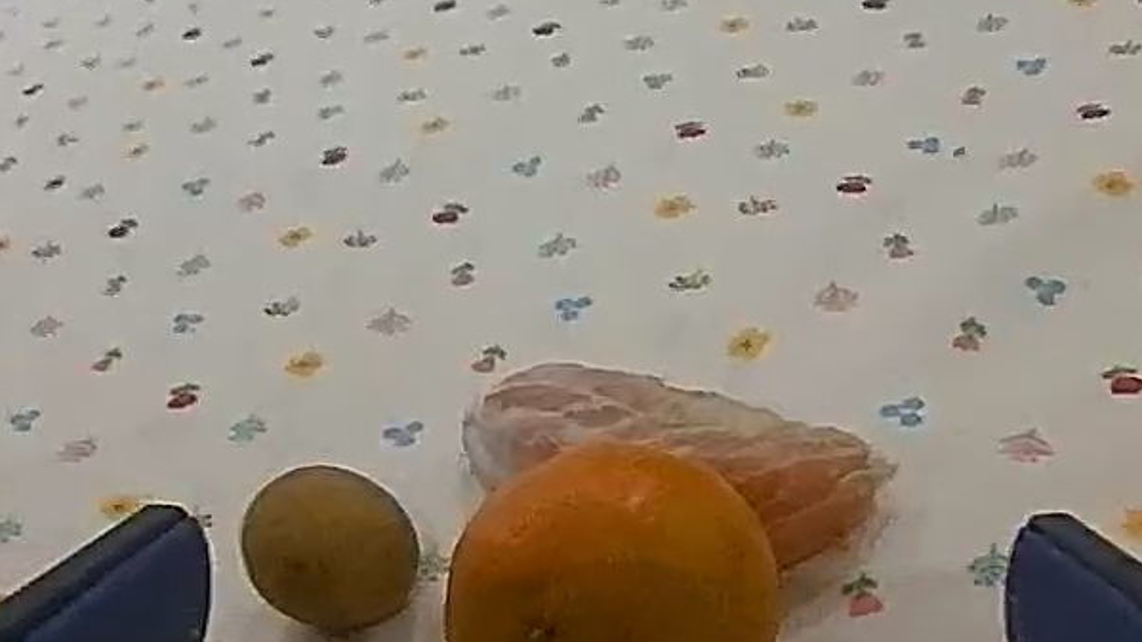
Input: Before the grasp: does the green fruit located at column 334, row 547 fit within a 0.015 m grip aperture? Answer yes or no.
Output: no
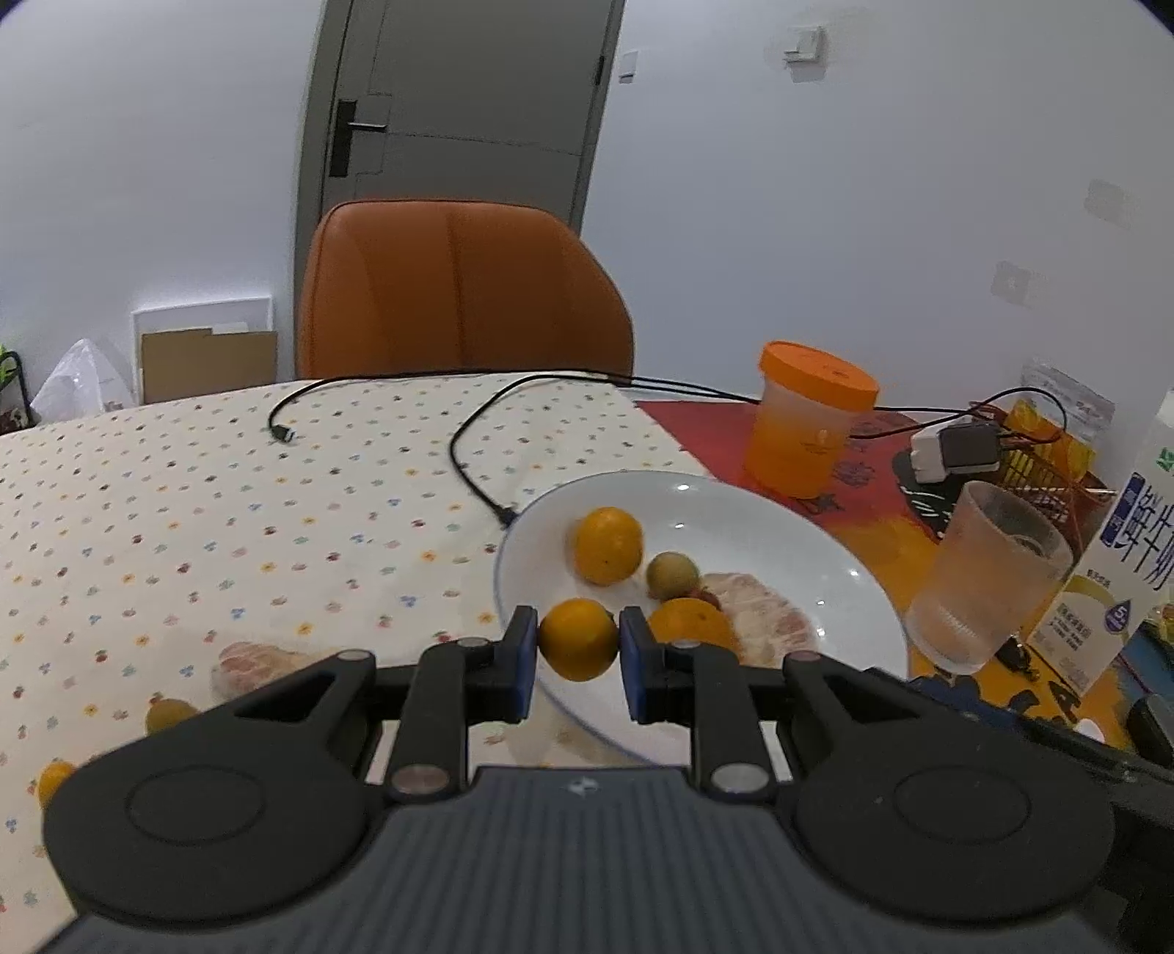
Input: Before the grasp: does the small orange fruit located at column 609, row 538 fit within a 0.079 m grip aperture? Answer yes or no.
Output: yes
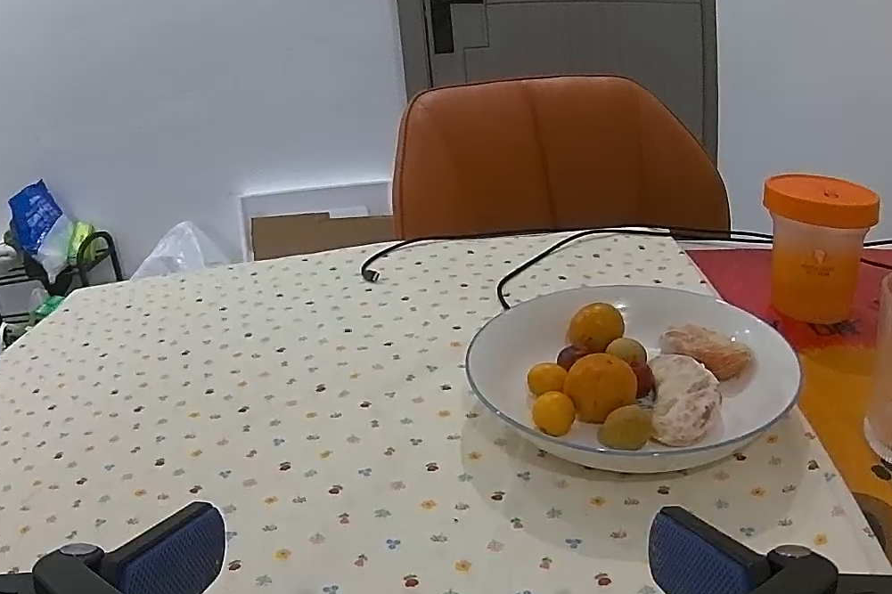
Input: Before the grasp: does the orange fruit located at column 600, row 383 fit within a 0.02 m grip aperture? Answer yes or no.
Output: no
